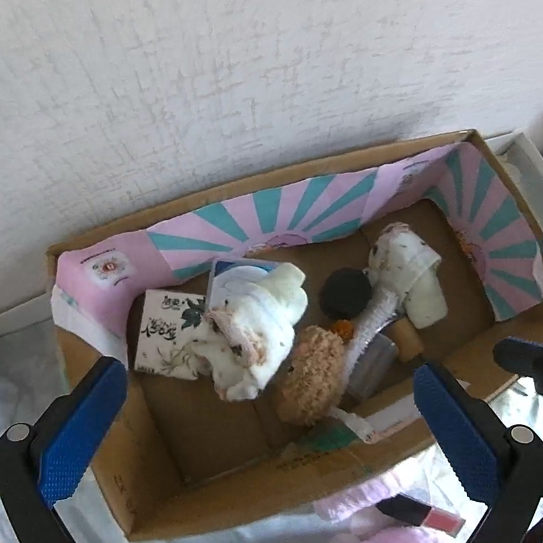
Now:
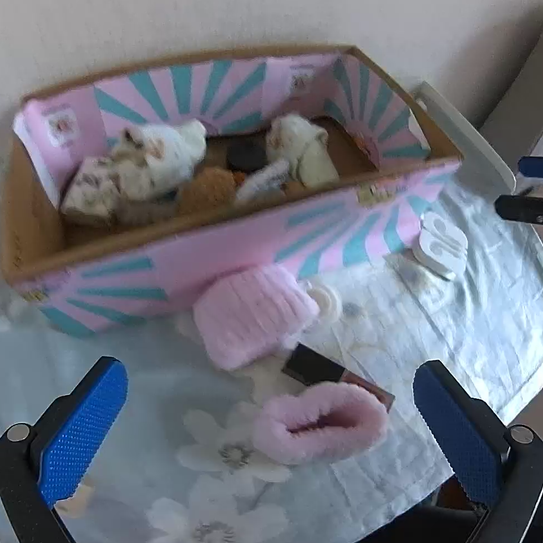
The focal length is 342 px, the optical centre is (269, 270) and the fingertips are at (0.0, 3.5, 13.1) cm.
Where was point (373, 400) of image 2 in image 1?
[449, 542]
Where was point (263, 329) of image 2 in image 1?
[370, 499]
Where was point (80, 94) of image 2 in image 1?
[128, 237]
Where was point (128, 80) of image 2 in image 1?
[194, 214]
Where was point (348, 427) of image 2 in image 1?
out of view
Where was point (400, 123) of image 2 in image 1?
[520, 252]
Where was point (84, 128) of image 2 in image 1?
[140, 267]
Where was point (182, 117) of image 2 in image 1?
[266, 238]
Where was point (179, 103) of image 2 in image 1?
[262, 224]
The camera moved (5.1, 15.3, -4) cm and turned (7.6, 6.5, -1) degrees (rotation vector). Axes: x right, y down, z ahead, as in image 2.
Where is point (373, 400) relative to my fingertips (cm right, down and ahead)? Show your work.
Match in image 1: (449, 542)
Lens distortion: too large to triangulate
Depth ≈ 19.4 cm
Right of the camera ≈ 6.4 cm
Down from the camera ≈ 8.0 cm
From the fingertips = (right, down, depth) − fingertips = (6.4, 8.0, 19.4) − (0.0, 3.5, 13.1) = (6.4, 4.5, 6.3) cm
Between the fingers? no
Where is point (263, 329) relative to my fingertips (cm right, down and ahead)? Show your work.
Match in image 1: (370, 499)
Lens distortion: too large to triangulate
Depth ≈ 22.4 cm
Right of the camera = (x − centre x) × depth ÷ focal length = (263 − 269) × 22.4 ÷ 342 = -0.4 cm
Down from the camera = (y − centre y) × depth ÷ focal length = (329 − 270) × 22.4 ÷ 342 = 3.9 cm
From the fingertips = (right, down, depth) − fingertips = (-0.4, 3.9, 22.4) − (0.0, 3.5, 13.1) = (-0.4, 0.4, 9.3) cm
Between the fingers? no
